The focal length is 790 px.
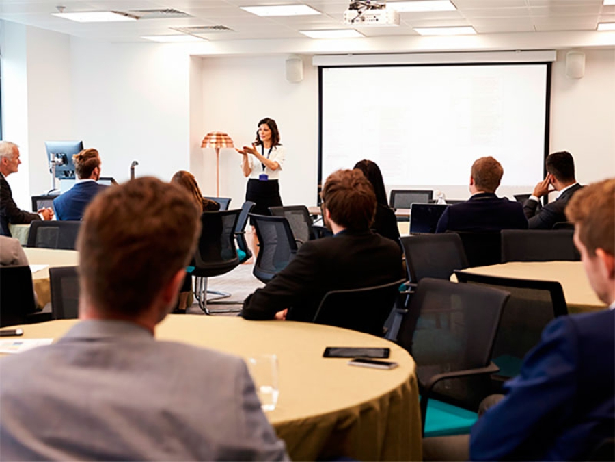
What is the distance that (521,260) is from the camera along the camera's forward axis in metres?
4.89

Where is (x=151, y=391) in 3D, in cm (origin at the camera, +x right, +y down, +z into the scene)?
(-24, 25, 123)

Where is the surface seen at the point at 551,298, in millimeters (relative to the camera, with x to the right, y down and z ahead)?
(966, 266, 3117)

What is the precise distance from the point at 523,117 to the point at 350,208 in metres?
8.68

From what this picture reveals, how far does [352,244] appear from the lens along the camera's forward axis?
322 cm

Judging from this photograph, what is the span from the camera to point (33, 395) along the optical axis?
48.4 inches

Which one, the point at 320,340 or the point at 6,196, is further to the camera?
the point at 6,196

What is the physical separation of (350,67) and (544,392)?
10521mm

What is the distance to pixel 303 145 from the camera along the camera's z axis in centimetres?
1211

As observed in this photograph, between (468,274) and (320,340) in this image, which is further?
(468,274)

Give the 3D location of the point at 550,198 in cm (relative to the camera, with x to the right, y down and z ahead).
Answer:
(349, -46, 1129)

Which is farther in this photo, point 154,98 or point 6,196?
point 154,98

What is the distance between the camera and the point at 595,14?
9.08m

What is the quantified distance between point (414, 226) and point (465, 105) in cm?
492

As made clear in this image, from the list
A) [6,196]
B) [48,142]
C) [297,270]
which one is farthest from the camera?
[48,142]

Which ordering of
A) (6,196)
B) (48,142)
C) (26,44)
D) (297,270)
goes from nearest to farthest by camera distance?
1. (297,270)
2. (6,196)
3. (48,142)
4. (26,44)

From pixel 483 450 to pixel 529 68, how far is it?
10.1m

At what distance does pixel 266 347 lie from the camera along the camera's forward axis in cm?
260

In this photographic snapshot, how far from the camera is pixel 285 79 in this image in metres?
12.0

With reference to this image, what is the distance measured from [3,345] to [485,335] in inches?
65.3

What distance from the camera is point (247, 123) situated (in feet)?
40.1

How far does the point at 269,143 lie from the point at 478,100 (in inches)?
142

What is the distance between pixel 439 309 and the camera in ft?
10.0
